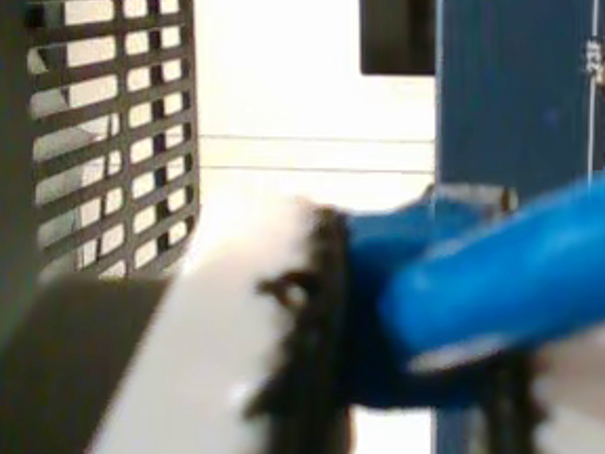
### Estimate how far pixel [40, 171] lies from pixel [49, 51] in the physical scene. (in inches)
Approximately 1.6 inches.

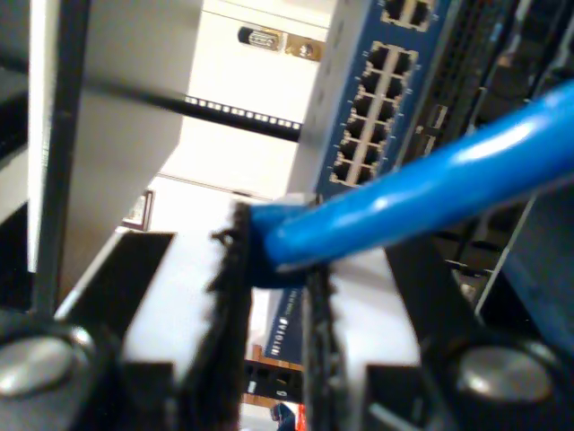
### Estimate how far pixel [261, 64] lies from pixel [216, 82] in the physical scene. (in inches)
Approximately 8.3 inches.

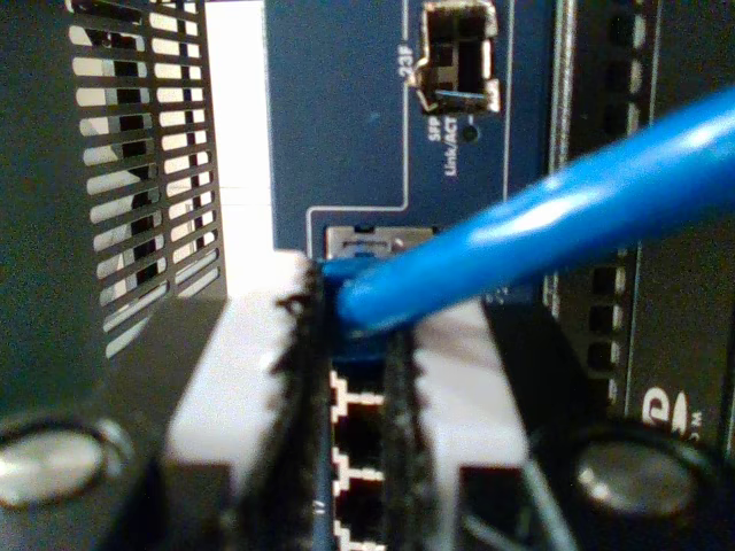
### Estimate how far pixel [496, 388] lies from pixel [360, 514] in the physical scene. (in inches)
Approximately 2.7 inches.

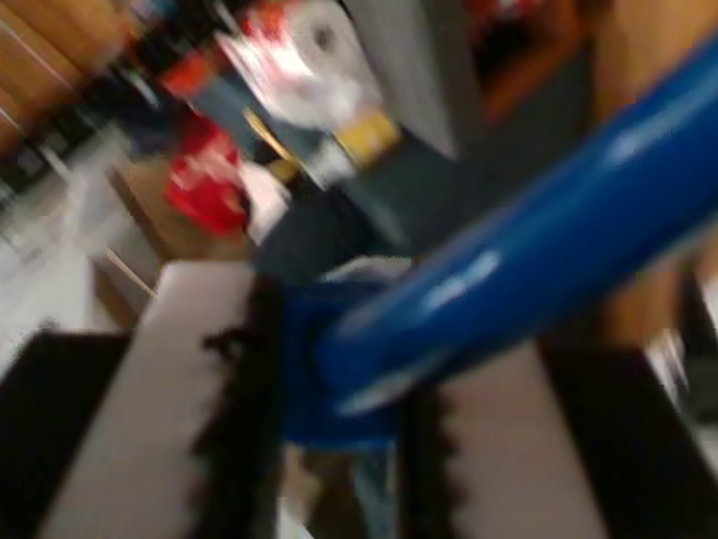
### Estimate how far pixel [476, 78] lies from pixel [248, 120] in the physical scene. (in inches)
Approximately 28.5 inches.

